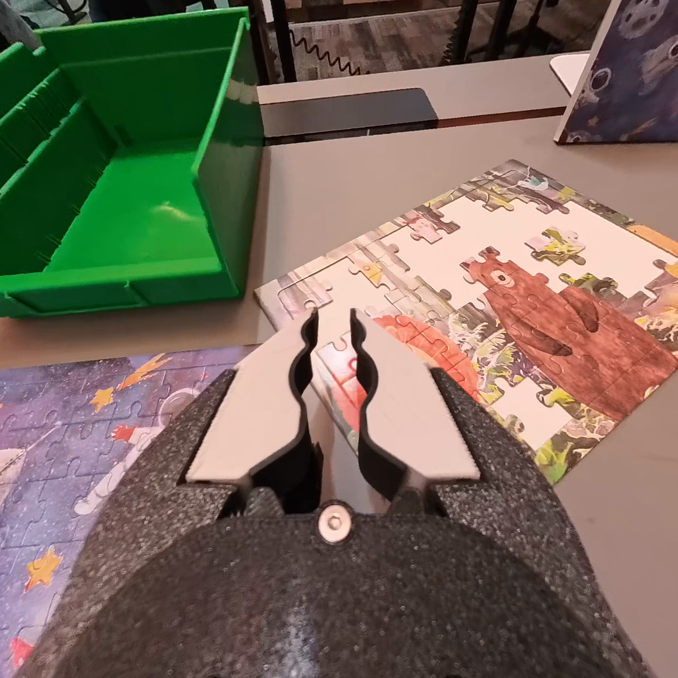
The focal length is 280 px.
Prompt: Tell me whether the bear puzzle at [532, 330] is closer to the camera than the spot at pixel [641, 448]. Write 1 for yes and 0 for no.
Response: 0

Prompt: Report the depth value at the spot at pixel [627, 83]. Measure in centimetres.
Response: I'd say 26.5 cm.

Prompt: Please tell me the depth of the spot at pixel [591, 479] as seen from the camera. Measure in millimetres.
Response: I'd say 150 mm.

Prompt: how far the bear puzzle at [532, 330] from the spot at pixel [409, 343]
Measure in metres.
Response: Somewhere around 0.085 m.

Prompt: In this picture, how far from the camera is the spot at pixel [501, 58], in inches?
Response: Roughly 76.4 in from the viewpoint.

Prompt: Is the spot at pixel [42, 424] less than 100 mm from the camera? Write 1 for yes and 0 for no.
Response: 0

